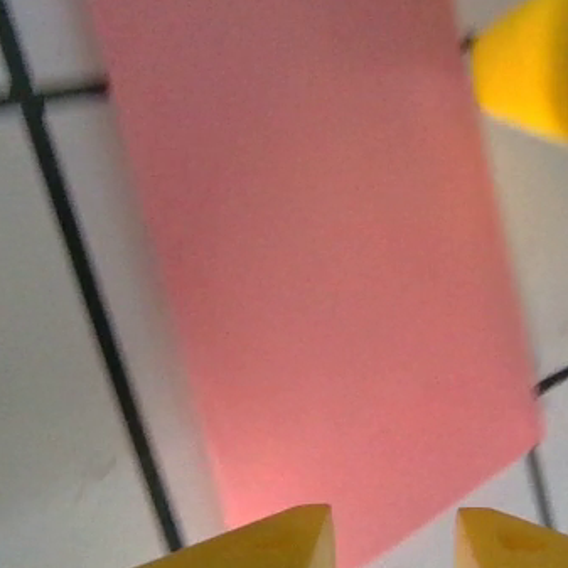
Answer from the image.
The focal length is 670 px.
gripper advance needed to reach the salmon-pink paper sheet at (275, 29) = 0.092m
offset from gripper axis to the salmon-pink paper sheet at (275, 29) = left by 0.026m, up by 0.059m
